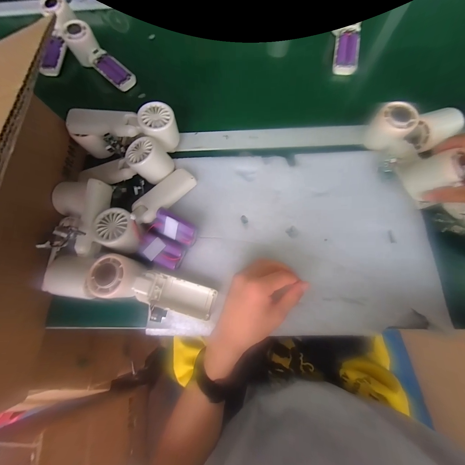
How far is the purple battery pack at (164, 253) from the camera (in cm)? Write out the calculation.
Edges: (140, 243), (182, 259)
Real size ≈ 6.6 cm
Size in the image = √((182 - 140)² + (259 - 243)²) = 45 px
Focal length ≈ 200 px
Depth = focal length · real size / size in the image = 200 · 6.6 / 45 = 29.3 cm
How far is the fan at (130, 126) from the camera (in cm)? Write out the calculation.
Edges: (69, 135), (177, 126)
Real size ≈ 17.6 cm
Size in the image = √((177 - 69)² + (135 - 126)²) = 108 px
Depth = focal length · real size / size in the image = 200 · 17.6 / 108 = 32.6 cm
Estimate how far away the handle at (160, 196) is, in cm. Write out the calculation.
Edges: (136, 220), (192, 175)
Real size ≈ 11.3 cm
Size in the image = √((192 - 136)² + (220 - 175)²) = 72 px
Depth = focal length · real size / size in the image = 200 · 11.3 / 72 = 31.4 cm
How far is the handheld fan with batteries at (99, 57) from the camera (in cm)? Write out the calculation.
Edges: (65, 24), (127, 91)
Real size ≈ 19.2 cm
Size in the image = √((127 - 65)² + (91 - 24)²) = 91 px
Depth = focal length · real size / size in the image = 200 · 19.2 / 91 = 42.2 cm
